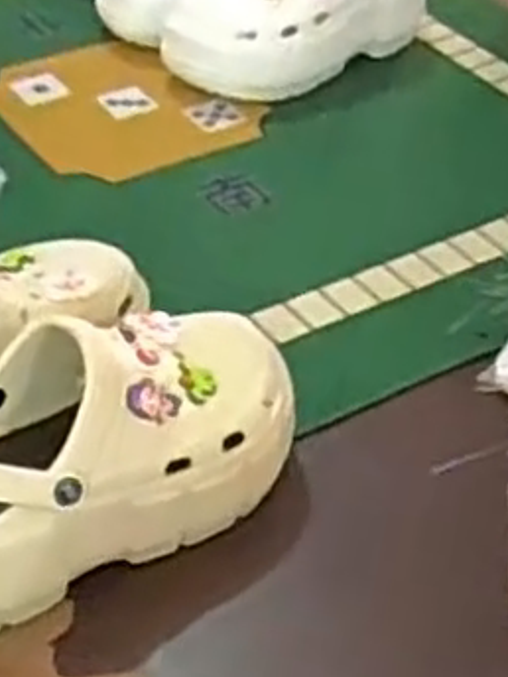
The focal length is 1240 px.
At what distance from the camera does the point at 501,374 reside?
2.708ft

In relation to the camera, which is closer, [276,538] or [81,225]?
[276,538]

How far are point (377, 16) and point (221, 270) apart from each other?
33.0 cm

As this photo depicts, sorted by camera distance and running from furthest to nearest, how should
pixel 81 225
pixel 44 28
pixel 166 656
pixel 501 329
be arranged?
pixel 44 28, pixel 81 225, pixel 501 329, pixel 166 656

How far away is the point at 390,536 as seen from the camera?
738 mm

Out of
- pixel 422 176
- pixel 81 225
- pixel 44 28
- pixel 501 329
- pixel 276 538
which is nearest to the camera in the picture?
pixel 276 538

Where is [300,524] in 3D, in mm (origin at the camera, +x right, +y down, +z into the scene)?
(28, 112, 741)

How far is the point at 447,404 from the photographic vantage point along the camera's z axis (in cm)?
82.5

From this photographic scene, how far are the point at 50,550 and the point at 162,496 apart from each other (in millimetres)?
69

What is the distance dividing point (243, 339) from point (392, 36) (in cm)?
53.9

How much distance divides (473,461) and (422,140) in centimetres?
41.1

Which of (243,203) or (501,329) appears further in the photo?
(243,203)

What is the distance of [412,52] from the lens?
3.943ft

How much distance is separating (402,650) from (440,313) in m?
0.300

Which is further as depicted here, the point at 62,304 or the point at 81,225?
the point at 81,225

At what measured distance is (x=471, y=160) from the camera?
3.579 ft

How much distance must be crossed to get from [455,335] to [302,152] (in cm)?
27.7

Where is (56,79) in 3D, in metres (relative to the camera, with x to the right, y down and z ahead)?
(-0.178, -0.232, 1.141)

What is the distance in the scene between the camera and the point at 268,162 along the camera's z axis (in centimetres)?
107.5

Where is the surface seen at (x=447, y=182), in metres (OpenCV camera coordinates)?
(0.166, -0.133, 1.074)

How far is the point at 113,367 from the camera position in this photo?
0.667 meters

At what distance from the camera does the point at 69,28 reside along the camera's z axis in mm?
1227

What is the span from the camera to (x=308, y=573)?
0.716 metres
